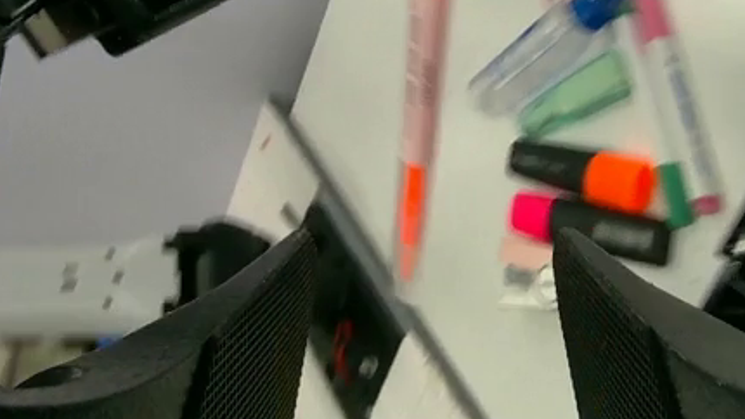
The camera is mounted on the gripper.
Would pushing the blue-capped bottle at (558, 42) toward the gripper mean moving it leftward in the camera's view? -> yes
Would shifting the gripper slightly rightward, as seen by the camera, bring it nearer to the blue-capped bottle at (558, 42)? -> yes
